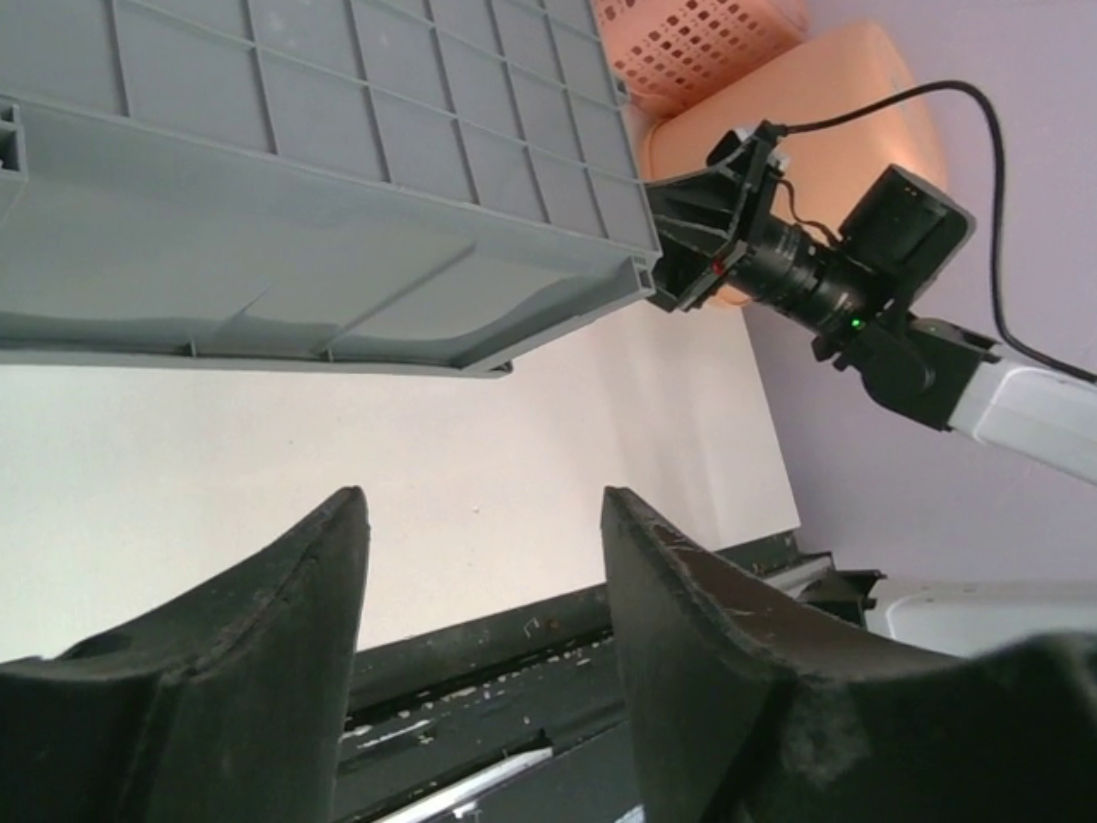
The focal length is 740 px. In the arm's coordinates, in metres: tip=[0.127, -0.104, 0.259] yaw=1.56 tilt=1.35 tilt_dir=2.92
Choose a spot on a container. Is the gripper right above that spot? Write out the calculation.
Container: at (197, 184)
Going straight down, the gripper lands at: (87, 617)
Error right in the picture ≈ -0.031 m (measured parallel to the ground, though from here the point appears right of the landing spot)
Error up in the picture ≈ 0.129 m
Picture right, in the arm's axes = (cos(yaw), sin(yaw)) = (cos(1.56), sin(1.56)) = (0.011, 1.000)
Picture up, in the arm's axes = (-sin(yaw), cos(yaw)) = (-1.000, 0.011)
Move = error right × picture right + error up × picture up = -0.031 × (0.011, 1.000) + 0.129 × (-1.000, 0.011) = (-0.129, -0.030) m
Target = tip + move = (0.127, -0.104) + (-0.129, -0.030) = (-0.002, -0.134) m
Length of the move = √((-0.129)² + (-0.030)²) = 0.132 m
Lined up (within 0.02 m)? 0.132 ≥ 0.02, so no
